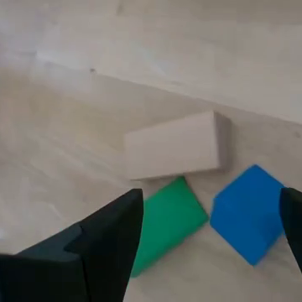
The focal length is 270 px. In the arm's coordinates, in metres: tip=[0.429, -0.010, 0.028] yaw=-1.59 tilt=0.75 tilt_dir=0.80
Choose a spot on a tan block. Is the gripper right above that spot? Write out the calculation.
Tan block: pixel (175, 144)
Spot straight below the gripper: (226, 197)
Offset right in the picture ≈ -0.032 m
Offset up in the picture ≈ 0.026 m
Picture right, in the arm's axes = (cos(yaw), sin(yaw)) = (cos(-1.59), sin(-1.59)) = (-0.019, -1.000)
Picture up, in the arm's axes = (-sin(yaw), cos(yaw)) = (1.000, -0.019)
Move = offset right × picture right + offset up × picture up = -0.032 × (-0.019, -1.000) + 0.026 × (1.000, -0.019) = (0.027, 0.032) m
New position = tip + move = (0.429, -0.010) + (0.027, 0.032) = (0.456, 0.022) m
Distance to move = √(0.027² + 0.032²) = 0.042 m
Lined up (within 0.02 m)? 0.042 ≥ 0.02, so no
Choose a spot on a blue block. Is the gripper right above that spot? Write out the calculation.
Blue block: pixel (248, 212)
Spot straight below the gripper: (226, 197)
Offset right in the picture ≈ 0.009 m
Offset up in the picture ≈ -0.007 m
Picture right, in the arm's axes = (cos(yaw), sin(yaw)) = (cos(-1.59), sin(-1.59)) = (-0.019, -1.000)
Picture up, in the arm's axes = (-sin(yaw), cos(yaw)) = (1.000, -0.019)
Move = offset right × picture right + offset up × picture up = 0.009 × (-0.019, -1.000) + (-0.007) × (1.000, -0.019) = (-0.007, -0.009) m
New position = tip + move = (0.429, -0.010) + (-0.007, -0.009) = (0.422, -0.019) m
Distance to move = √((-0.007)² + (-0.009)²) = 0.011 m
Lined up (within 0.02 m)? 0.011 < 0.02, so yes
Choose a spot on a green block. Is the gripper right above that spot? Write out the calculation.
Green block: pixel (166, 220)
Spot straight below the gripper: (226, 197)
Offset right in the picture ≈ -0.038 m
Offset up in the picture ≈ -0.014 m
Picture right, in the arm's axes = (cos(yaw), sin(yaw)) = (cos(-1.59), sin(-1.59)) = (-0.019, -1.000)
Picture up, in the arm's axes = (-sin(yaw), cos(yaw)) = (1.000, -0.019)
Move = offset right × picture right + offset up × picture up = -0.038 × (-0.019, -1.000) + (-0.014) × (1.000, -0.019) = (-0.013, 0.038) m
New position = tip + move = (0.429, -0.010) + (-0.013, 0.038) = (0.416, 0.028) m
Distance to move = √((-0.013)² + 0.038²) = 0.040 m
Lined up (within 0.02 m)? 0.040 ≥ 0.02, so no
